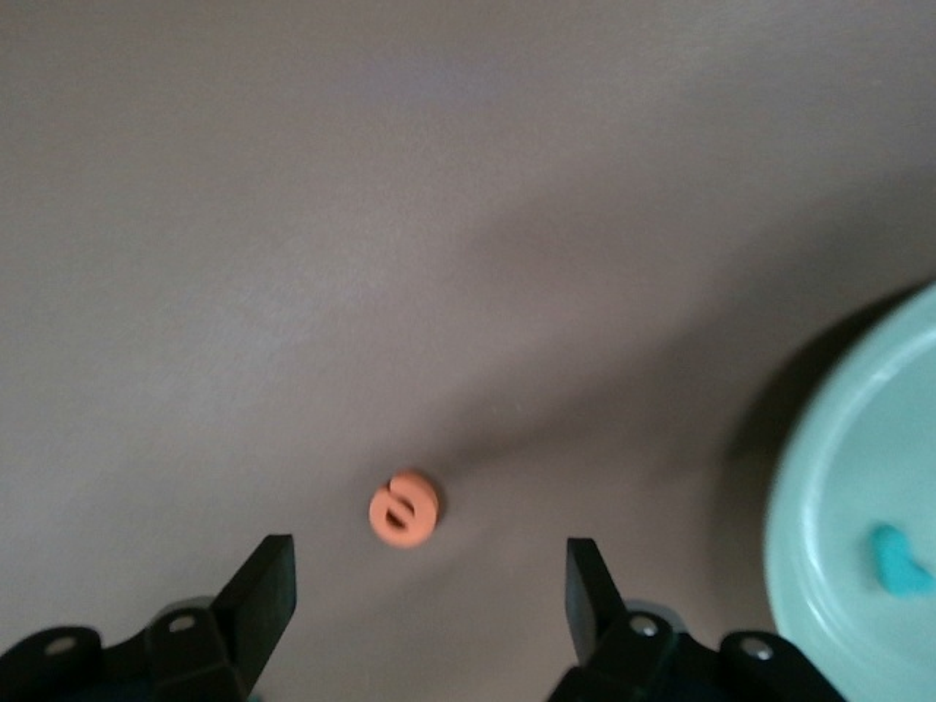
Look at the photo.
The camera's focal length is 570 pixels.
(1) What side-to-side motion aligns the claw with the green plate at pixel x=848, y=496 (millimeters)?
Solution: right 147 millimeters
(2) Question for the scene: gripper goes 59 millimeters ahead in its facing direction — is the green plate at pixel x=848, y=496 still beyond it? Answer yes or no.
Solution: no
